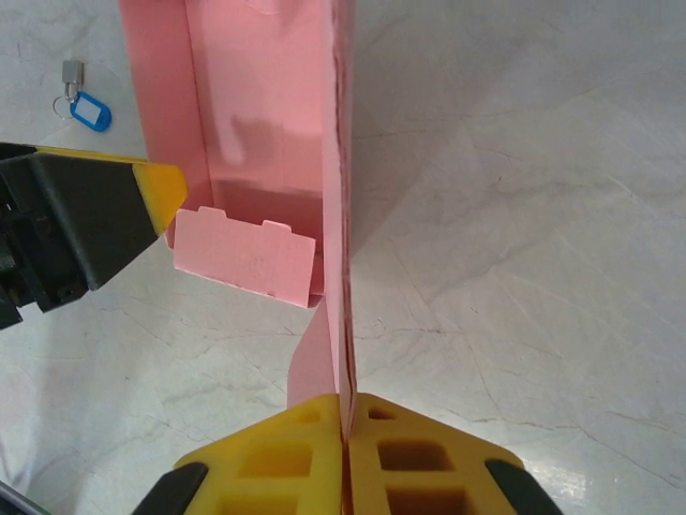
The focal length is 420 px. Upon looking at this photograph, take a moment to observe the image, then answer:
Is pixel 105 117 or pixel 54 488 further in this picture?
pixel 54 488

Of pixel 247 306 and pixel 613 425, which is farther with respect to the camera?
pixel 247 306

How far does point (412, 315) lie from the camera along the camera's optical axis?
9.54 inches

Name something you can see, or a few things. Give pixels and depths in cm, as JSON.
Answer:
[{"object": "thin card", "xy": [345, 424], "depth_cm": 7.3}, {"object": "blue tag", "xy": [84, 108], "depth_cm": 34.2}]

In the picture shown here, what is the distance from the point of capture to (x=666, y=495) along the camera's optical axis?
0.198 metres

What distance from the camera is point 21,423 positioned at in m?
0.428

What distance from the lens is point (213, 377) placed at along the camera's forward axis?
311mm

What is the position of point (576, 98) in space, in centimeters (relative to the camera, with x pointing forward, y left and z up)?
(19.9, -11.3, 7.6)

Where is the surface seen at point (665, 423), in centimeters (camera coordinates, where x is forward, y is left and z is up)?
(19.5, -15.3, -7.7)

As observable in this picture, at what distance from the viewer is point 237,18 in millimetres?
226

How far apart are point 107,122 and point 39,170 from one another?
19.6cm

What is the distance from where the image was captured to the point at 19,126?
0.385 metres

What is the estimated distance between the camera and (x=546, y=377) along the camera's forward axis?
0.215 m

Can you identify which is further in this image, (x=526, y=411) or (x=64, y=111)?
(x=64, y=111)

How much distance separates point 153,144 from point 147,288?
0.140 m

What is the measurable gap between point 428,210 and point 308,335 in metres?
0.111

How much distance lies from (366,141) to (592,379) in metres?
0.173

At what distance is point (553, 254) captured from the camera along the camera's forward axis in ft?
0.685
